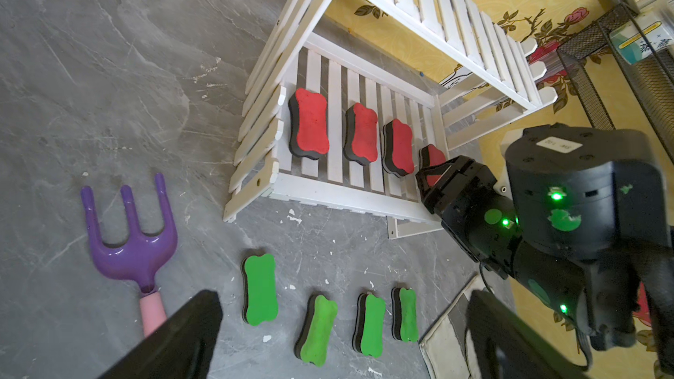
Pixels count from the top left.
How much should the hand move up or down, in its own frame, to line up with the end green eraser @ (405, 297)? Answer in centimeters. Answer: Go 30.3 cm down.
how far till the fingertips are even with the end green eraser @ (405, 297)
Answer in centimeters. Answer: Roughly 22.8 cm ahead of the tips.
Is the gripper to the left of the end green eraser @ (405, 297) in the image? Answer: yes
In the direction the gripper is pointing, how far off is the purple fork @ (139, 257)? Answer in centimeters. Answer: About 13.9 cm, forward only.
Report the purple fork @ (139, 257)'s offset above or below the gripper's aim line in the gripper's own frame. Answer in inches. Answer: You'd move 4.9 in down.
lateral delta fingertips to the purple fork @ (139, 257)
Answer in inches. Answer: About 8.3 in left.
